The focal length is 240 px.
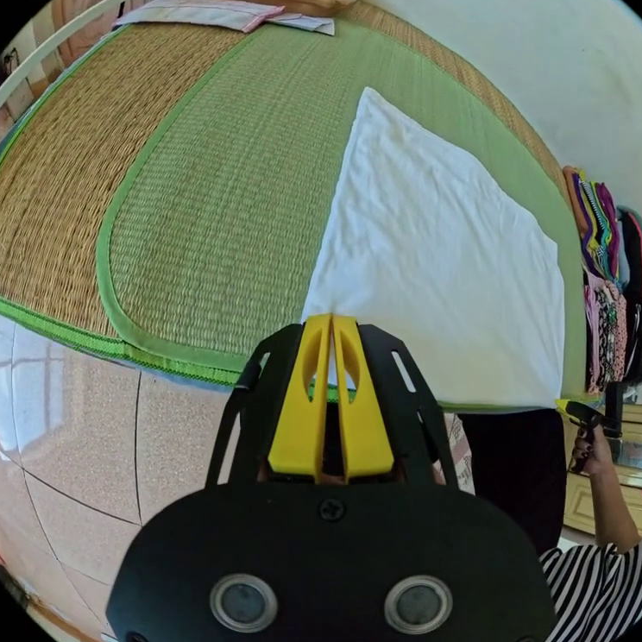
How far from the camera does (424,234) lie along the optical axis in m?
0.311

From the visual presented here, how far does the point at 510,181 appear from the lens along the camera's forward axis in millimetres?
454

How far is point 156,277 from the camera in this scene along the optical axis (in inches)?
7.99

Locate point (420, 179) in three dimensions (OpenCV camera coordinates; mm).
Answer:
(153, -222, 320)

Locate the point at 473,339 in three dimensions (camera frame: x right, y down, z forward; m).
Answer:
(0.233, 0.027, 0.325)

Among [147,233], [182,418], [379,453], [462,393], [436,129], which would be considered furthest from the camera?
[182,418]

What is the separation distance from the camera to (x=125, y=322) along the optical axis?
186 millimetres

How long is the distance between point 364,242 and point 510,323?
0.332 metres

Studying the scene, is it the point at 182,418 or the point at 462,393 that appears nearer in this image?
the point at 462,393

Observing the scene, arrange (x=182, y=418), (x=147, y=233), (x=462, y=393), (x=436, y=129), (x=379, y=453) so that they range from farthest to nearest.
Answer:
(x=182, y=418) → (x=436, y=129) → (x=462, y=393) → (x=147, y=233) → (x=379, y=453)

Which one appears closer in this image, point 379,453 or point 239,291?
point 379,453

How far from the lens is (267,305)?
0.785ft

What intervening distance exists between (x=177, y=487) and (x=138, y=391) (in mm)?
448

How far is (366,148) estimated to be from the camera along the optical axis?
0.292 meters

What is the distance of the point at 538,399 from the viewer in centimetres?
39.4

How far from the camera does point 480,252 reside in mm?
353

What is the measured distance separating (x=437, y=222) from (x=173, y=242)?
1.152 feet

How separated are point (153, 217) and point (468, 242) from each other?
17.35 inches

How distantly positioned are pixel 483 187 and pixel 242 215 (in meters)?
0.470

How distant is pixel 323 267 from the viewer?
261 millimetres

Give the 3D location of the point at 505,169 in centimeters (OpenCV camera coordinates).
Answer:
(48.7, -41.1, 45.4)

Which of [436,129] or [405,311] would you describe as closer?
[405,311]

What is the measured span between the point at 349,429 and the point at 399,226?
29.4 cm
